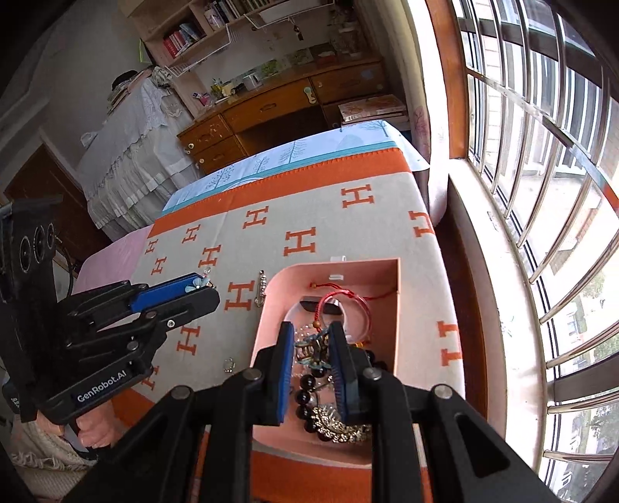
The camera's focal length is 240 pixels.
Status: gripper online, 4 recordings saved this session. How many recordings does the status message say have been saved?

It says 4 recordings have been saved.

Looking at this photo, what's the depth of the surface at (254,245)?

357 mm

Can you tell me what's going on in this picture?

Black grippers with blue-tipped jaws are held over a bed or table covered in patterned cloth, with one pair reaching into a pink tray of bracelets and beads beside a barred window.

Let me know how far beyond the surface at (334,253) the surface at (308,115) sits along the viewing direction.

766 mm

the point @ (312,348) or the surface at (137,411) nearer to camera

the point @ (312,348)

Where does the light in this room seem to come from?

Bright daylight from the window

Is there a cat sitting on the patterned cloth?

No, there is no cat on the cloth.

